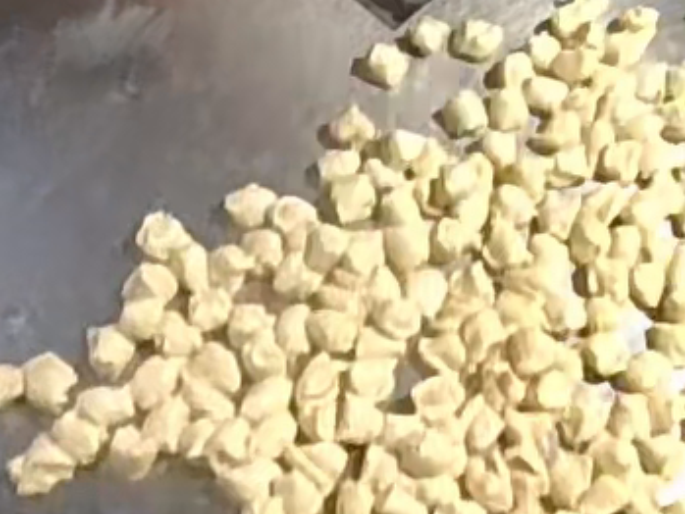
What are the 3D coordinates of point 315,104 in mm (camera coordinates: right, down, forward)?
(-18, -104, 770)

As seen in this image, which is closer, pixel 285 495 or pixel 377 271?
pixel 285 495

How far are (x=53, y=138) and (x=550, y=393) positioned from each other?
36.8 centimetres

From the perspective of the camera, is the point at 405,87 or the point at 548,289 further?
the point at 405,87

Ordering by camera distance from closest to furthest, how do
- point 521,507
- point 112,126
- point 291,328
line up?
point 521,507
point 291,328
point 112,126

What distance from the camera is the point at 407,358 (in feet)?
2.188

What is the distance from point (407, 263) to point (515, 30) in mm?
219

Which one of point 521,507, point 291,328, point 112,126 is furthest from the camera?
point 112,126

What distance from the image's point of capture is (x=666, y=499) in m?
0.610

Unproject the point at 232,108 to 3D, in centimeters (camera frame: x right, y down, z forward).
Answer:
(-7.4, -10.0, 77.1)

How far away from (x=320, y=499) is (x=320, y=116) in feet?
0.892

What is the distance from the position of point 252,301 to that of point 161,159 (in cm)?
12.4

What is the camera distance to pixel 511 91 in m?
0.750

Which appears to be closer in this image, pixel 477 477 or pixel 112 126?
pixel 477 477

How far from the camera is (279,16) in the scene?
32.04 inches

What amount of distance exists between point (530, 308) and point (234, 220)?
0.196 m

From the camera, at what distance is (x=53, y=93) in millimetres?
774

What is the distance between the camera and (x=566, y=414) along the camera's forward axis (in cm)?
63.5

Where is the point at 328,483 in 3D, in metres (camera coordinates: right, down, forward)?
(-0.008, 0.130, 0.627)

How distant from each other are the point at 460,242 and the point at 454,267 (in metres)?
0.018

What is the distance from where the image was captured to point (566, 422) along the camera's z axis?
2.077 ft

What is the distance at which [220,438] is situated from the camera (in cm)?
63.9

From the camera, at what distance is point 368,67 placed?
777mm
